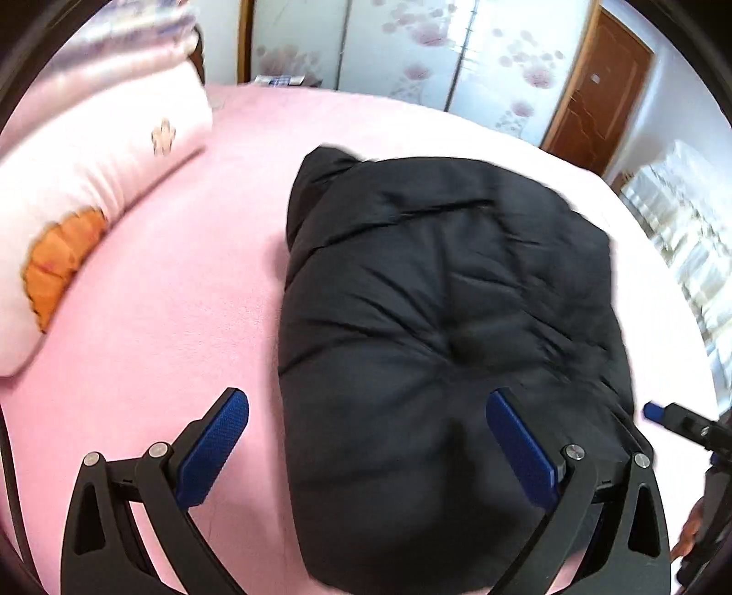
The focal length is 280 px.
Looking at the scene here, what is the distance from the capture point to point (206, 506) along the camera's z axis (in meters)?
0.189

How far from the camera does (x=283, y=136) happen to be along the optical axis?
633mm

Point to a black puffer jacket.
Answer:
(449, 330)

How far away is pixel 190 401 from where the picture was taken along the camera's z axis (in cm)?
24.5

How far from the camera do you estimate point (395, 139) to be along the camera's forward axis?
0.705m

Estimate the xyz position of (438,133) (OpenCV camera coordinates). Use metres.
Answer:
(0.260, -0.613, 0.815)

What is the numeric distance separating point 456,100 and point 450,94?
58 mm

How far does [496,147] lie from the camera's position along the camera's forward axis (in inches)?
34.07

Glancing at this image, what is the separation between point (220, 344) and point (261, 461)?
0.452ft

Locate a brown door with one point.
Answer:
(600,83)

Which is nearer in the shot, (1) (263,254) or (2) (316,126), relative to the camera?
(1) (263,254)

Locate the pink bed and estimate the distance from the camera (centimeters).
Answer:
[183,284], 32.5 centimeters

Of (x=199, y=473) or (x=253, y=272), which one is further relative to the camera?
(x=253, y=272)

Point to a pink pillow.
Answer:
(83, 183)

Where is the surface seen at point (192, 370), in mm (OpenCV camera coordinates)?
(-189, 65, 265)

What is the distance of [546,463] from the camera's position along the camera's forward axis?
0.206ft

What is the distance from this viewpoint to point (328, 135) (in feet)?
2.182

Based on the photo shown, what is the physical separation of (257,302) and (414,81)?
1715mm

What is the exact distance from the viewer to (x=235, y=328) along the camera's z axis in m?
0.304

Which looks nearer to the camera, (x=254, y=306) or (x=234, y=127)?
(x=254, y=306)

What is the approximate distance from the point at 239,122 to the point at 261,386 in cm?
86.6
